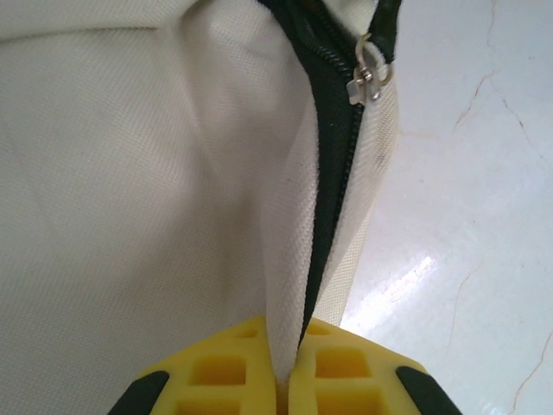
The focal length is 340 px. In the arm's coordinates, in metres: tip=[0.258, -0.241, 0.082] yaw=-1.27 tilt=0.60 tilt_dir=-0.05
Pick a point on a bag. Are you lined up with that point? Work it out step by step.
Bag: at (193, 160)
Going straight down, the gripper lands at: (249, 297)
Error right in the picture ≈ -0.025 m
Error up in the picture ≈ 0.053 m
Picture right, in the arm's axes = (cos(yaw), sin(yaw)) = (cos(-1.27), sin(-1.27)) = (0.296, -0.955)
Picture up, in the arm's axes = (-sin(yaw), cos(yaw)) = (0.955, 0.296)
Move = error right * picture right + error up * picture up = -0.025 * (0.296, -0.955) + 0.053 * (0.955, 0.296) = (0.043, 0.040) m
New position = tip + move = (0.258, -0.241) + (0.043, 0.040) = (0.301, -0.201) m
Distance to move = sqrt(0.043^2 + 0.040^2) = 0.059 m
Lined up (within 0.02 m)? 0.059 >= 0.02, so no
